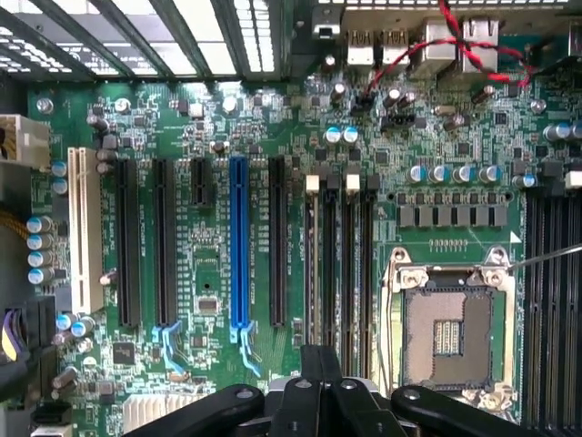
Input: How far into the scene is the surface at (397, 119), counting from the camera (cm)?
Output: I'd say 18.9 cm.
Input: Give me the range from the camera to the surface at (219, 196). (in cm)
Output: I'd say 19.8 cm.
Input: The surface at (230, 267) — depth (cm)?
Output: Close to 19.2 cm.
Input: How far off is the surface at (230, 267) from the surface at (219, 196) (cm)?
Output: They're about 4.0 cm apart.
